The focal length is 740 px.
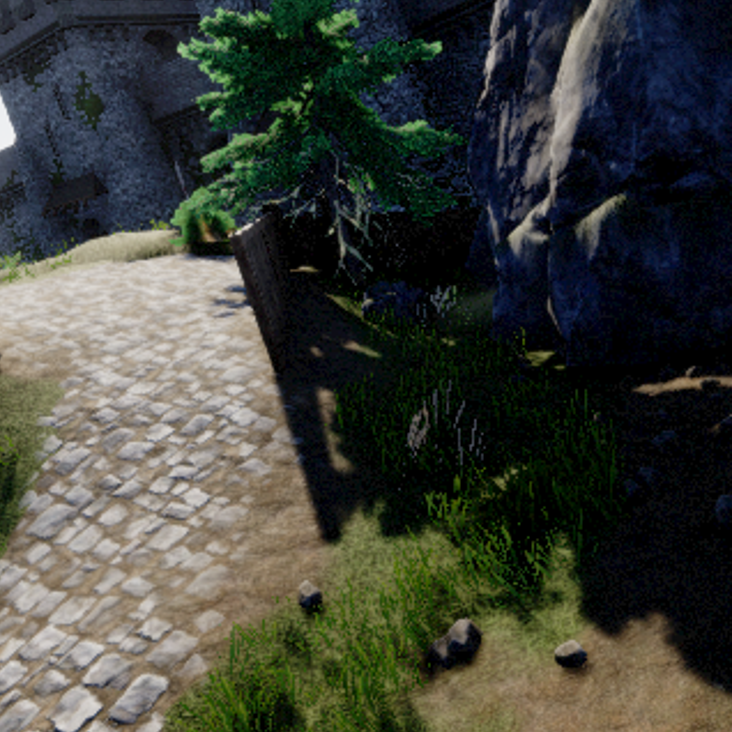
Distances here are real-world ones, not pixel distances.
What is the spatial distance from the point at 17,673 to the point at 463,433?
485cm

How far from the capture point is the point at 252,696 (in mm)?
5987

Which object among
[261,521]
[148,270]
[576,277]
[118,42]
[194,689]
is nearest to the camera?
[194,689]

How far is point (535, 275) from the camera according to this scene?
38.8 ft

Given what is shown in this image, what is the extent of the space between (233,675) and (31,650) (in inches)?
83.4

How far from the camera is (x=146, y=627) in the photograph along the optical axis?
22.6ft

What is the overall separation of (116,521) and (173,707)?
9.67ft

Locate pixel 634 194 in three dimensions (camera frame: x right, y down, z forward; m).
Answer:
(3.68, -2.35, 9.39)

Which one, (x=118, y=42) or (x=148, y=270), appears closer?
(x=148, y=270)

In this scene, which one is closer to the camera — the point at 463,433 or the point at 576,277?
the point at 463,433

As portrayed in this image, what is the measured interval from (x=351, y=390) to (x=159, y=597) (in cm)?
387

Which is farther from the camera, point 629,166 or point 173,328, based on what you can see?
point 173,328

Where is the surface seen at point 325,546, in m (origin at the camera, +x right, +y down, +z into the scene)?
(-0.30, 1.64, 7.41)

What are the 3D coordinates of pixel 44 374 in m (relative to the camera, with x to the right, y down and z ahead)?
(-4.56, -0.01, 11.97)

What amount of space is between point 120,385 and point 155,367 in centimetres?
54

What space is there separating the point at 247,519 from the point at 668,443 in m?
4.35

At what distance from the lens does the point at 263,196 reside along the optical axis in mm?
34845

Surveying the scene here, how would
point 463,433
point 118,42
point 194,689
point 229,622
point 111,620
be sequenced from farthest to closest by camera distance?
point 118,42
point 463,433
point 111,620
point 229,622
point 194,689

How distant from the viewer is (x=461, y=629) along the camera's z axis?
5800 millimetres

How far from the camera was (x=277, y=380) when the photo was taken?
10458mm

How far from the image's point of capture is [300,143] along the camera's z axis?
14366 mm

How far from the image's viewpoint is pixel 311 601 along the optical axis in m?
6.66

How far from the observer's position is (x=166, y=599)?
7.16 metres
